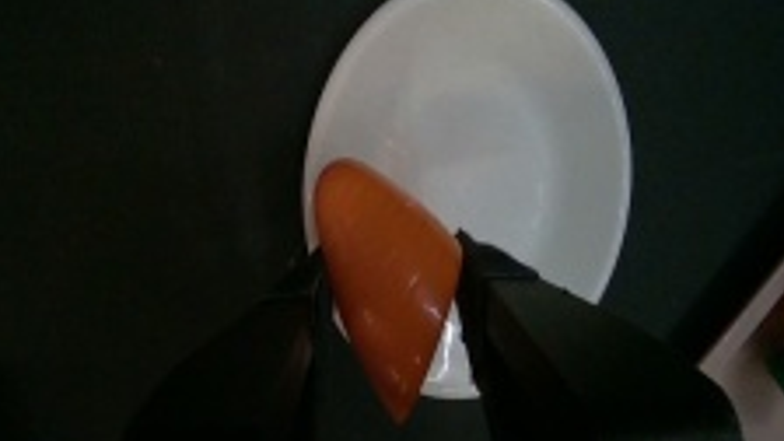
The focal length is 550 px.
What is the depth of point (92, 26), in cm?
16.7
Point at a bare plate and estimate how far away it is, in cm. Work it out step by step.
Position in the image: (551, 110)
Edge pixels: (327, 94), (627, 150)
Size in the image = sqrt((627 - 327)^2 + (150 - 94)^2) = 305 px
True size ≈ 9.6 cm
Depth = focal length * true size / size in the image = 550 * 9.6 / 305 = 17.3 cm
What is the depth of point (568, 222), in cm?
17.8
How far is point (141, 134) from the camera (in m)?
0.173
